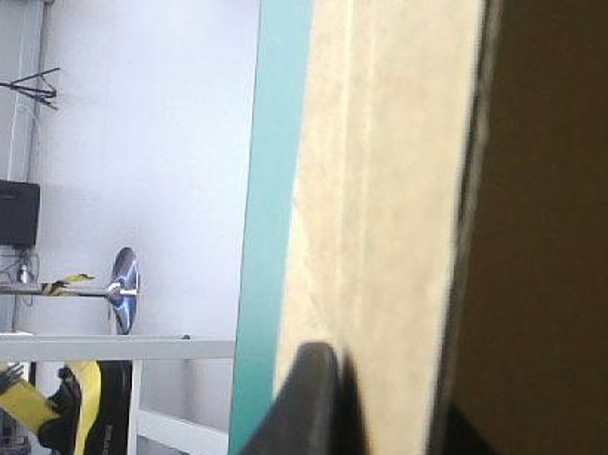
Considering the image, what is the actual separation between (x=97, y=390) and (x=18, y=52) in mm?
2661

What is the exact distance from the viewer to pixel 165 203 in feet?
8.53

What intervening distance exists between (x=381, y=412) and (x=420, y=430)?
1.0 cm

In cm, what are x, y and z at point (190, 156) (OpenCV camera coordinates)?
(-37.4, -23.7, 245.7)

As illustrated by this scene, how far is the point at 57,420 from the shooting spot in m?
2.49

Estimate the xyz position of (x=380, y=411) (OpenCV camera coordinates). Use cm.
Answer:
(0.8, 2.0, 8.1)

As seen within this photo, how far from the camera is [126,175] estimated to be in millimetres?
2911

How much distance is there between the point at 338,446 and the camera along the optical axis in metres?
0.09

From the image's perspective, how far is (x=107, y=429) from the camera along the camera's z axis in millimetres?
2402

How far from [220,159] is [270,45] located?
184.6cm

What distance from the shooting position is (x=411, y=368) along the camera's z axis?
0.07 meters

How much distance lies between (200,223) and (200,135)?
0.29 metres

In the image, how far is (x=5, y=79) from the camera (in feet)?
14.08

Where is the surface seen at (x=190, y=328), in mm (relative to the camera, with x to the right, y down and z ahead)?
(-356, 319, 2370)

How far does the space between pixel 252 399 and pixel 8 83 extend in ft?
13.96

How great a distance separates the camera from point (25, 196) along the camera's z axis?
13.173 ft

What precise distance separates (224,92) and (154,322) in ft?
2.80

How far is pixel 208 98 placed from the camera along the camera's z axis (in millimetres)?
2373
